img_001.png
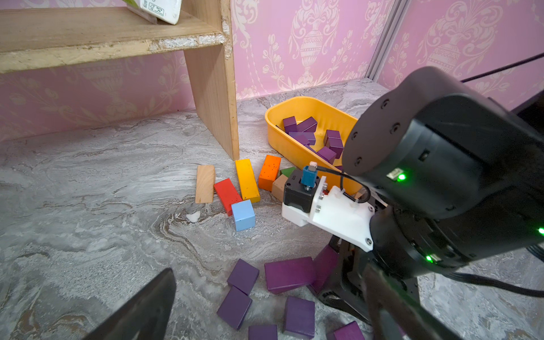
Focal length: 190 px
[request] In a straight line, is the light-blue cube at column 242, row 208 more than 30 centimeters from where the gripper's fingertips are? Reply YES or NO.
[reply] NO.
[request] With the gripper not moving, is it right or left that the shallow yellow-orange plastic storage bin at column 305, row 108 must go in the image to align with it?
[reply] Left.
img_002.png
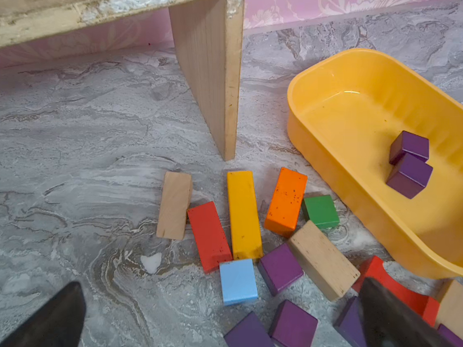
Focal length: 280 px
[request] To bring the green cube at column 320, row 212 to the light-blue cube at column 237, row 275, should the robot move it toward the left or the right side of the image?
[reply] Left.
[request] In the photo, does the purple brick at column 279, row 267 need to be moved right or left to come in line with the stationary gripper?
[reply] Left.
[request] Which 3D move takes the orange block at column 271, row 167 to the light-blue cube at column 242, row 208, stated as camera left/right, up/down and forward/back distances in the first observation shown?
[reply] Left: 4.3 centimeters, down: 5.8 centimeters, back: 6.2 centimeters.
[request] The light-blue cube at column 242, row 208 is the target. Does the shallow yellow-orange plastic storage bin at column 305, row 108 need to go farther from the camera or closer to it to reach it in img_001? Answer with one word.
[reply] Closer.
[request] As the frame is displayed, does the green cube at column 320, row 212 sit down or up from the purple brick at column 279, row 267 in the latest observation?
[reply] Up.
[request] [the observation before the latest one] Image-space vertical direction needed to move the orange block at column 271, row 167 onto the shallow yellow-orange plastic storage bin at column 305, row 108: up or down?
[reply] Up.
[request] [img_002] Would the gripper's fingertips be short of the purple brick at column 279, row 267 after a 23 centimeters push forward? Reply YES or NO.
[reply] NO.
